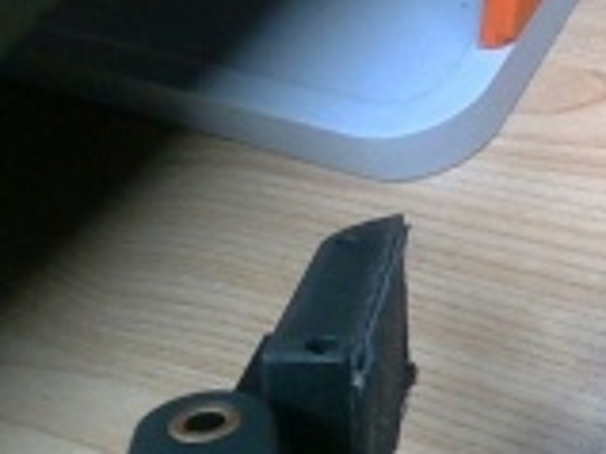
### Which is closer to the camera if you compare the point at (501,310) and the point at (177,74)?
The point at (501,310)

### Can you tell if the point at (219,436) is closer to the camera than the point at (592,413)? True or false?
True

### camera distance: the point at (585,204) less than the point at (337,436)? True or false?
False

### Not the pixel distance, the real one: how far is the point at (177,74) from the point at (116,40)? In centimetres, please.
Approx. 2.6 centimeters

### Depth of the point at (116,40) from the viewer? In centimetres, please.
Approx. 21.2 centimeters

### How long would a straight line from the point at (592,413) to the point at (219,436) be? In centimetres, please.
Approx. 7.4 centimeters

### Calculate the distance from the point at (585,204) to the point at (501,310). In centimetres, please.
Approx. 2.7 centimeters

